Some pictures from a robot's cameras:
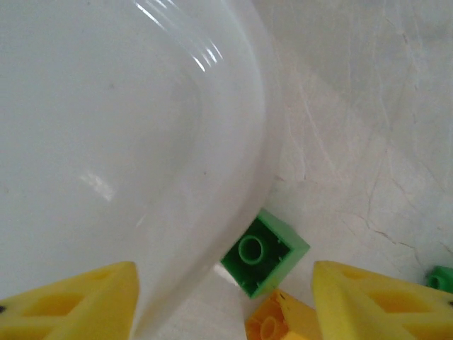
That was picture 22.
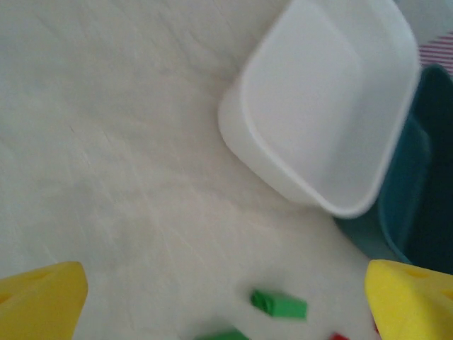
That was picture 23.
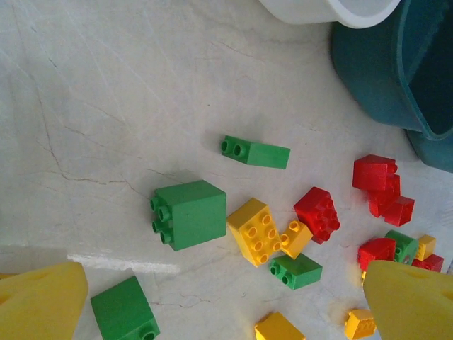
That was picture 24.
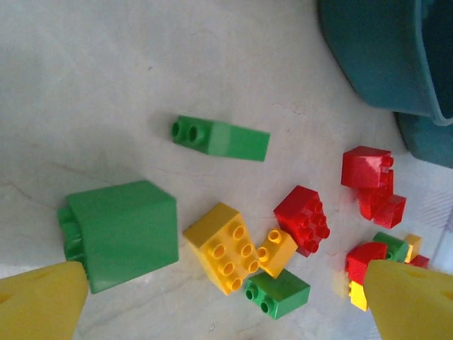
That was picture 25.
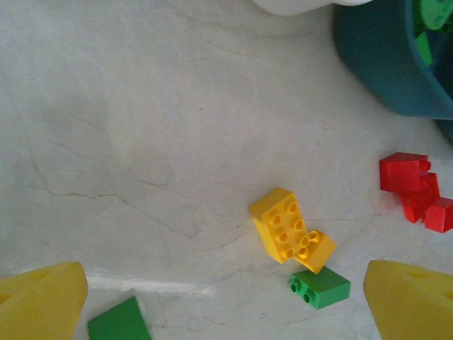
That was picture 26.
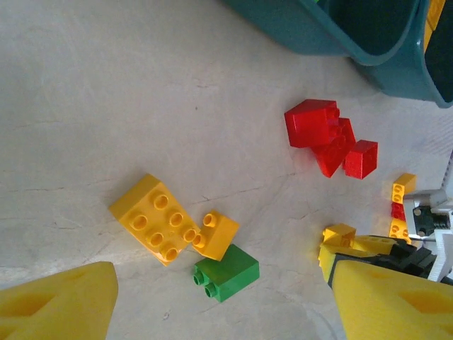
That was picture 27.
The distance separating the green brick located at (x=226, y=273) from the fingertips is 11.3 cm.
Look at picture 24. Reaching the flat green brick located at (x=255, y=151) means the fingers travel 2.1 cm right, 0.3 cm up and 10.5 cm forward.
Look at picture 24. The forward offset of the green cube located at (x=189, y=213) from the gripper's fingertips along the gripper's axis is 7.4 cm.
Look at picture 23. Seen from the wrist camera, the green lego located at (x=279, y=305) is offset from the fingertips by 4.8 cm right.
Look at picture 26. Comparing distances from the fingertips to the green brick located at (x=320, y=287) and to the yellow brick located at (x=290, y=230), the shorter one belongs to the yellow brick.
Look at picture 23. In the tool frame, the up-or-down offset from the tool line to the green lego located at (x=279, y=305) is 13.1 cm down.
